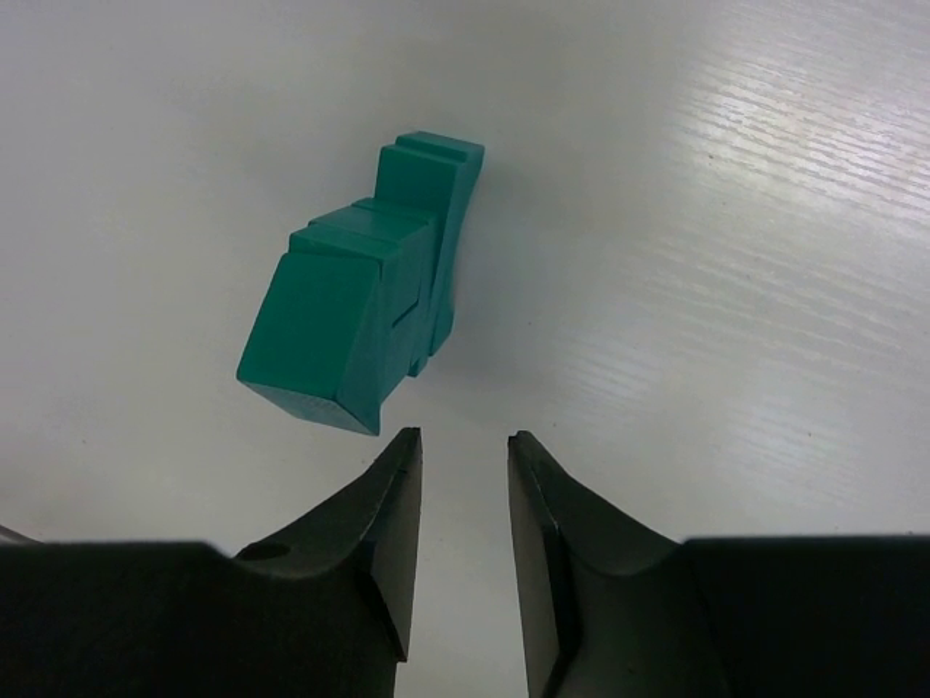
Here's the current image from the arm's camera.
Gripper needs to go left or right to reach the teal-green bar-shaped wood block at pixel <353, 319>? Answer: left
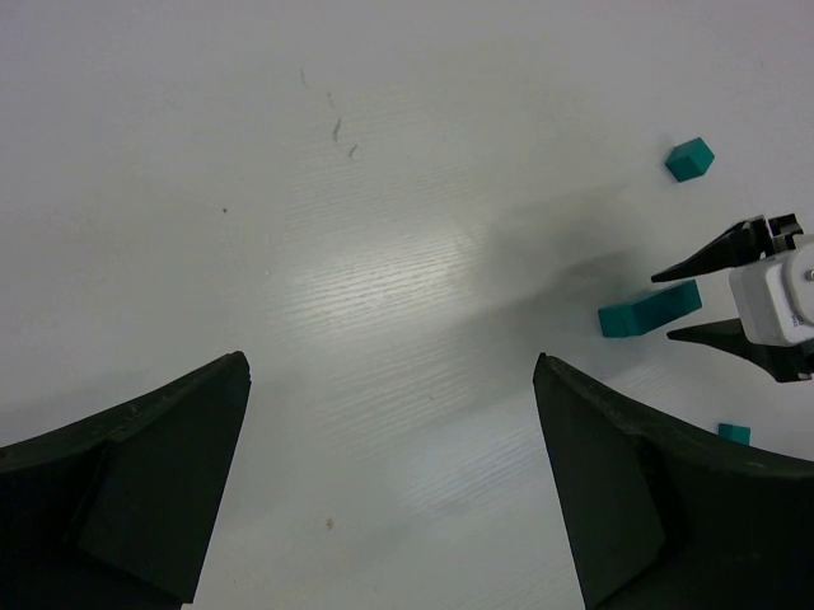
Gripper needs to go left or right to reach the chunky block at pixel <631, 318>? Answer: right
